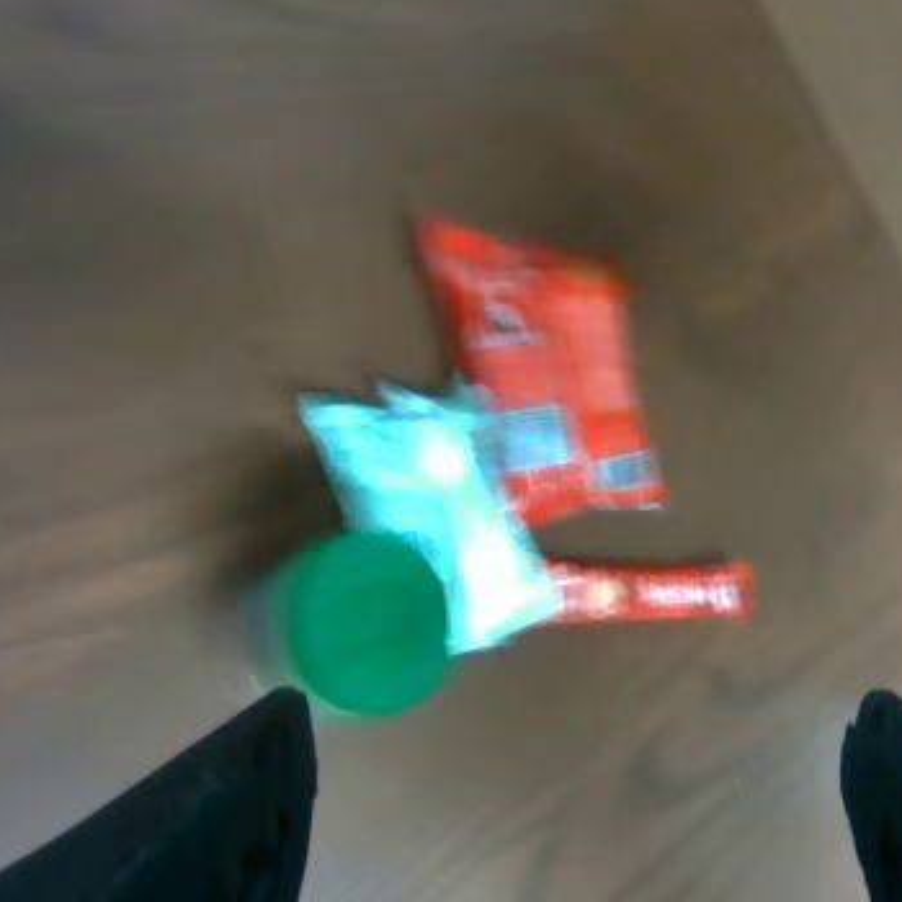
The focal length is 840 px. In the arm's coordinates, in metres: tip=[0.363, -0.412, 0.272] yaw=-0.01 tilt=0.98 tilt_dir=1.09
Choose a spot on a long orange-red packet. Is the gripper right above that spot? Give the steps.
Long orange-red packet: at (614, 594)
Where the gripper would land: (145, 748)
Offset right in the picture ≈ 0.213 m
Offset up in the picture ≈ 0.082 m
Picture right, in the arm's axes = (cos(yaw), sin(yaw)) = (cos(-0.01), sin(-0.01)) = (1.000, -0.010)
Picture up, in the arm's axes = (-sin(yaw), cos(yaw)) = (0.010, 1.000)
Move = offset right × picture right + offset up × picture up = 0.213 × (1.000, -0.010) + 0.082 × (0.010, 1.000) = (0.214, 0.080) m
Target = tip + move = (0.363, -0.412) + (0.214, 0.080) = (0.577, -0.332) m
Distance to move = √(0.214² + 0.080²) = 0.228 m
Lined up (within 0.02 m)? 0.228 ≥ 0.02, so no
